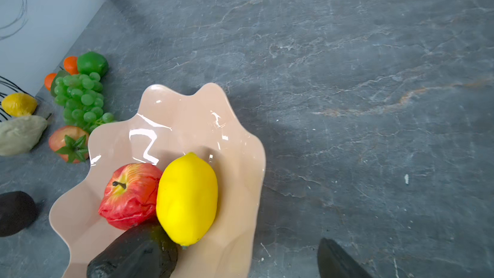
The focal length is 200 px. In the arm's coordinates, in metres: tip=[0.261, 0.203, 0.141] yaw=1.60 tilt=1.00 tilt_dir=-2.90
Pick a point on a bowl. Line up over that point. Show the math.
Bowl: at (177, 124)
Where the gripper would land: (277, 250)
Error right in the picture ≈ -0.118 m
Error up in the picture ≈ 0.145 m
Picture right, in the arm's axes = (cos(yaw), sin(yaw)) = (cos(1.60), sin(1.60)) = (-0.029, 1.000)
Picture up, in the arm's axes = (-sin(yaw), cos(yaw)) = (-1.000, -0.029)
Move = error right × picture right + error up × picture up = -0.118 × (-0.029, 1.000) + 0.145 × (-1.000, -0.029) = (-0.142, -0.122) m
Goal = tip + move = (0.261, 0.203) + (-0.142, -0.122) = (0.119, 0.081) m
Length of the move = √((-0.142)² + (-0.122)²) = 0.187 m
Lined up already (within 0.02 m)? 0.187 ≥ 0.02, so no
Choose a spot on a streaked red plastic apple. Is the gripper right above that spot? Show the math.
Streaked red plastic apple: at (127, 207)
Where the gripper would land: (277, 250)
Error right in the picture ≈ -0.131 m
Error up in the picture ≈ 0.037 m
Picture right, in the arm's axes = (cos(yaw), sin(yaw)) = (cos(1.60), sin(1.60)) = (-0.029, 1.000)
Picture up, in the arm's axes = (-sin(yaw), cos(yaw)) = (-1.000, -0.029)
Move = error right × picture right + error up × picture up = -0.131 × (-0.029, 1.000) + 0.037 × (-1.000, -0.029) = (-0.033, -0.132) m
Goal = tip + move = (0.261, 0.203) + (-0.033, -0.132) = (0.228, 0.071) m
Length of the move = √((-0.033)² + (-0.132)²) = 0.136 m
Lined up (within 0.02 m)? 0.136 ≥ 0.02, so no
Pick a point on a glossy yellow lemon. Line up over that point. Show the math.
Glossy yellow lemon: at (187, 194)
Where the gripper would land: (277, 250)
Error right in the picture ≈ -0.070 m
Error up in the picture ≈ 0.044 m
Picture right, in the arm's axes = (cos(yaw), sin(yaw)) = (cos(1.60), sin(1.60)) = (-0.029, 1.000)
Picture up, in the arm's axes = (-sin(yaw), cos(yaw)) = (-1.000, -0.029)
Move = error right × picture right + error up × picture up = -0.070 × (-0.029, 1.000) + 0.044 × (-1.000, -0.029) = (-0.042, -0.071) m
Goal = tip + move = (0.261, 0.203) + (-0.042, -0.071) = (0.219, 0.132) m
Length of the move = √((-0.042)² + (-0.071)²) = 0.082 m
Lined up already (within 0.02 m)? 0.082 ≥ 0.02, so no
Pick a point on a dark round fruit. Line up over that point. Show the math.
Dark round fruit: at (8, 213)
Where the gripper would land: (277, 250)
Error right in the picture ≈ -0.389 m
Error up in the picture ≈ 0.050 m
Picture right, in the arm's axes = (cos(yaw), sin(yaw)) = (cos(1.60), sin(1.60)) = (-0.029, 1.000)
Picture up, in the arm's axes = (-sin(yaw), cos(yaw)) = (-1.000, -0.029)
Move = error right × picture right + error up × picture up = -0.389 × (-0.029, 1.000) + 0.050 × (-1.000, -0.029) = (-0.039, -0.390) m
Goal = tip + move = (0.261, 0.203) + (-0.039, -0.390) = (0.222, -0.187) m
Length of the move = √((-0.039)² + (-0.390)²) = 0.392 m
Lined up already (within 0.02 m)? 0.392 ≥ 0.02, so no
